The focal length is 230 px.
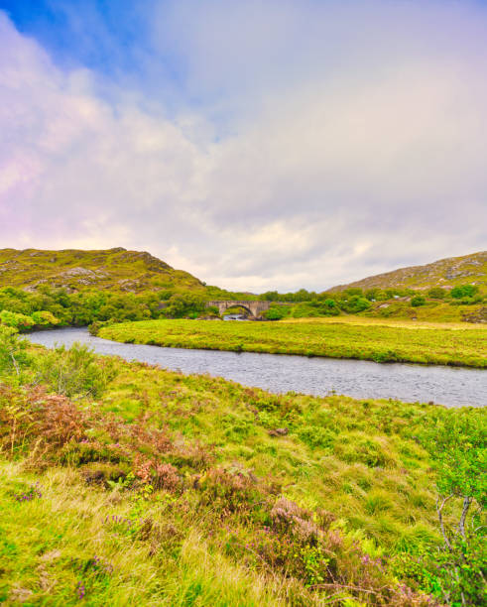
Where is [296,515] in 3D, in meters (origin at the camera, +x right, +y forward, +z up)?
(1.06, 4.67, -4.25)

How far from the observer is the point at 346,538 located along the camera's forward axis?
4383 millimetres

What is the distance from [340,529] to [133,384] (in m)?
14.3

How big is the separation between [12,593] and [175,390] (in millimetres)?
14737

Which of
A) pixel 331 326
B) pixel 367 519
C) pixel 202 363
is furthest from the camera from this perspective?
pixel 331 326

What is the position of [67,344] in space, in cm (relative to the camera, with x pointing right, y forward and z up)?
(-3180, 4216, -745)

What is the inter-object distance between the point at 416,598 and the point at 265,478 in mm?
4476

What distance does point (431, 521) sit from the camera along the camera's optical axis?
6.26 meters

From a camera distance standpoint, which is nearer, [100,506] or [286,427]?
[100,506]

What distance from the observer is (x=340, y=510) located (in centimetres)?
631

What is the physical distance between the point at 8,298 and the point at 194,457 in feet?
306

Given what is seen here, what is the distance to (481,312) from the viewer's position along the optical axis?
6725cm

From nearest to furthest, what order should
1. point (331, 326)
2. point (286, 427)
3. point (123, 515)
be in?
1. point (123, 515)
2. point (286, 427)
3. point (331, 326)

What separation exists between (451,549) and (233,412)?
10510 mm

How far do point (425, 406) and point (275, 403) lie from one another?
11489 millimetres

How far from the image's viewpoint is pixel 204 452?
24.2 ft

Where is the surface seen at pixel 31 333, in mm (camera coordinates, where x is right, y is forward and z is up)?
(-52976, 58094, -7550)

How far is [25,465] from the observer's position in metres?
4.47

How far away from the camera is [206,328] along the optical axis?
193ft

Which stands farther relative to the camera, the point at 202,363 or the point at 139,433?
the point at 202,363

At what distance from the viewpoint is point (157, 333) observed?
5234 cm

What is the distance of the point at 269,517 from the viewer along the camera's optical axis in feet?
15.5

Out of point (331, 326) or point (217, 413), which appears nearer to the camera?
point (217, 413)
